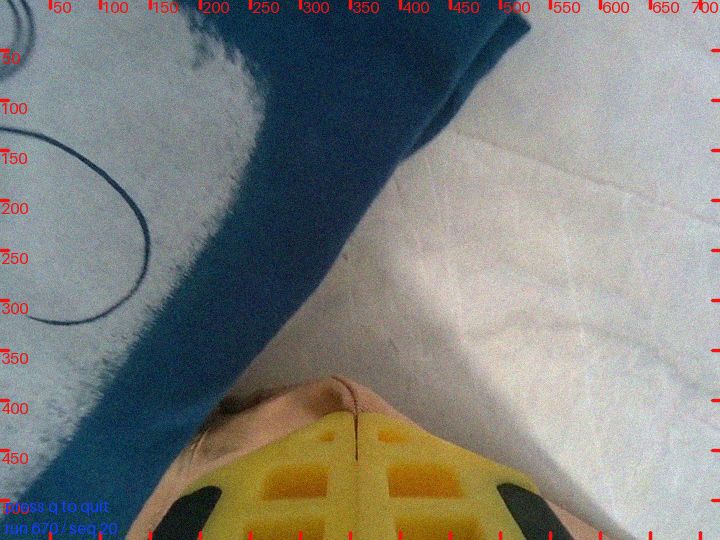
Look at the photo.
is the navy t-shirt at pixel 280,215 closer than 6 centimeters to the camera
nope
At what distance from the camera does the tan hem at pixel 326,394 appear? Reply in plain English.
Its depth is about 11 centimeters.
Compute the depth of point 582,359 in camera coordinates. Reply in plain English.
Around 15 centimeters.
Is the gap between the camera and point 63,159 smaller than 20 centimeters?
yep
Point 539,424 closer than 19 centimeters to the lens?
yep
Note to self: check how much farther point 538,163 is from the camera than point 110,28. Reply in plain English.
Around 5 centimeters deeper.
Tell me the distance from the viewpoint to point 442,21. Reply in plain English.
I'd estimate 8 centimeters.
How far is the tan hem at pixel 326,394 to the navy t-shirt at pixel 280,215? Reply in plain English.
Straight line: 5 centimeters.
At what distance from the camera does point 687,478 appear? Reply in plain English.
17 centimeters, roughly.
